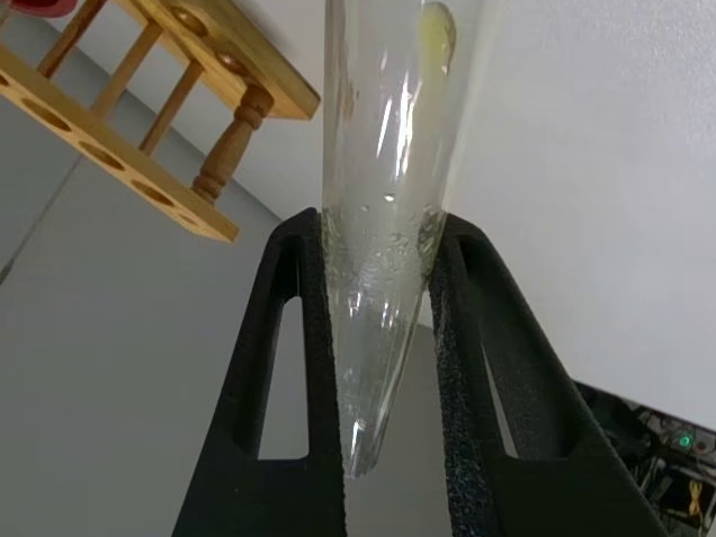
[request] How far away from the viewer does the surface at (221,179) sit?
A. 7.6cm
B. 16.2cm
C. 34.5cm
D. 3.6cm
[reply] C
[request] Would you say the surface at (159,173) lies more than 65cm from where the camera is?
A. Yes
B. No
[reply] B
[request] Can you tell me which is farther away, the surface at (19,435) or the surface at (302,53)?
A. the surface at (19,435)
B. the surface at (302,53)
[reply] A
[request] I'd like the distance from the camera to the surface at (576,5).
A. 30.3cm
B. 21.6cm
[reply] B
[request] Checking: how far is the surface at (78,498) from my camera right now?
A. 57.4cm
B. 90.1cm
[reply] A
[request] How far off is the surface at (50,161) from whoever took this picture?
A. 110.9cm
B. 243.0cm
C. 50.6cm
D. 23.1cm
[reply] C
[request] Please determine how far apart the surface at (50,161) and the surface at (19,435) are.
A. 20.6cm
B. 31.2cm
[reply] A
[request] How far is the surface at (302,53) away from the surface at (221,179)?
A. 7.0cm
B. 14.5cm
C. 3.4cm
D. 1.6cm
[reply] A
